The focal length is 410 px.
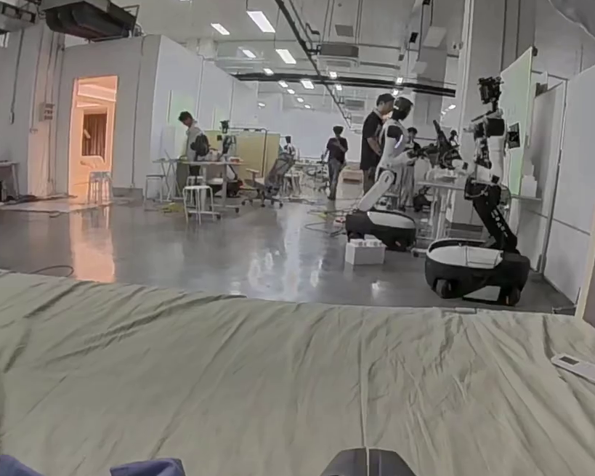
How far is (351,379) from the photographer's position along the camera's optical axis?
637 millimetres

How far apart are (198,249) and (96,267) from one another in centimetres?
103.8

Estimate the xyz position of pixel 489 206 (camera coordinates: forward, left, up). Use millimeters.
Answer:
(2511, -1252, 230)

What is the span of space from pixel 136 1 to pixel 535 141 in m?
6.980

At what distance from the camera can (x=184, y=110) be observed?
24.457 ft

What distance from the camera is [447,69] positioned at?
6800 mm

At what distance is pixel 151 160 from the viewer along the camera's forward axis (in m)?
6.928

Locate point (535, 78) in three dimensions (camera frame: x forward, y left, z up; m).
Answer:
(3.763, -2.493, 1.806)

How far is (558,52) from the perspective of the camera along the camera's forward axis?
5.348m

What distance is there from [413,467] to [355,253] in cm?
300.8

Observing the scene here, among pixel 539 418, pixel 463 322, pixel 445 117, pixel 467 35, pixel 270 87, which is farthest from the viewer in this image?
pixel 270 87

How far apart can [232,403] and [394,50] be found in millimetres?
7867

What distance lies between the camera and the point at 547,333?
31.74 inches

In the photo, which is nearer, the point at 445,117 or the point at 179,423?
the point at 179,423

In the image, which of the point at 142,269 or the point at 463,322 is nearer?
the point at 463,322

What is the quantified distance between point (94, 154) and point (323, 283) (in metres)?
6.173

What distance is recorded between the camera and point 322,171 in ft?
23.030

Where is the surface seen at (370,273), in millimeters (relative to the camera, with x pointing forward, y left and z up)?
(3236, -582, -282)

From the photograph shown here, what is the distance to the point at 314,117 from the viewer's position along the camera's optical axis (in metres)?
7.226

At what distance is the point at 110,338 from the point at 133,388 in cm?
20.6

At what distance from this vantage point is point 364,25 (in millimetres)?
7225

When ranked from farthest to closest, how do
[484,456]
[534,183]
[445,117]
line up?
1. [445,117]
2. [534,183]
3. [484,456]

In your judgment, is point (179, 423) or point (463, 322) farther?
point (463, 322)
